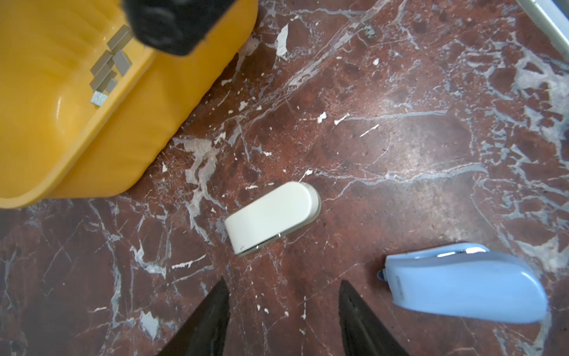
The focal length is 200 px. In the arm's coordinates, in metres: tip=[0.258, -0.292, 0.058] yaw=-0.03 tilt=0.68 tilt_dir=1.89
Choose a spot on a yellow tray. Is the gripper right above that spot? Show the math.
Yellow tray: pixel (78, 150)
Going straight down, the gripper lands at: (300, 266)
Error right in the picture ~ -0.115 m
Error up in the picture ~ 0.068 m
Picture right, in the arm's axes = (cos(yaw), sin(yaw)) = (cos(-0.03), sin(-0.03)) = (1.000, -0.030)
Picture up, in the arm's axes = (-sin(yaw), cos(yaw)) = (0.030, 1.000)
Move = error right * picture right + error up * picture up = -0.115 * (1.000, -0.030) + 0.068 * (0.030, 1.000) = (-0.113, 0.071) m
Goal = tip + move = (0.258, -0.292) + (-0.113, 0.071) = (0.145, -0.221) m
Distance to move = sqrt((-0.113)**2 + 0.071**2) = 0.133 m
Lined up (within 0.02 m)? 0.133 >= 0.02, so no
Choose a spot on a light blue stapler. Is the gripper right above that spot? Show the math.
Light blue stapler: pixel (459, 279)
Going straight down, the gripper lands at: (300, 266)
Error right in the picture ~ 0.081 m
Error up in the picture ~ 0.004 m
Picture right, in the arm's axes = (cos(yaw), sin(yaw)) = (cos(-0.03), sin(-0.03)) = (1.000, -0.030)
Picture up, in the arm's axes = (-sin(yaw), cos(yaw)) = (0.030, 1.000)
Move = error right * picture right + error up * picture up = 0.081 * (1.000, -0.030) + 0.004 * (0.030, 1.000) = (0.081, 0.002) m
Goal = tip + move = (0.258, -0.292) + (0.081, 0.002) = (0.339, -0.290) m
Distance to move = sqrt(0.081**2 + 0.002**2) = 0.081 m
Lined up (within 0.02 m)? 0.081 >= 0.02, so no
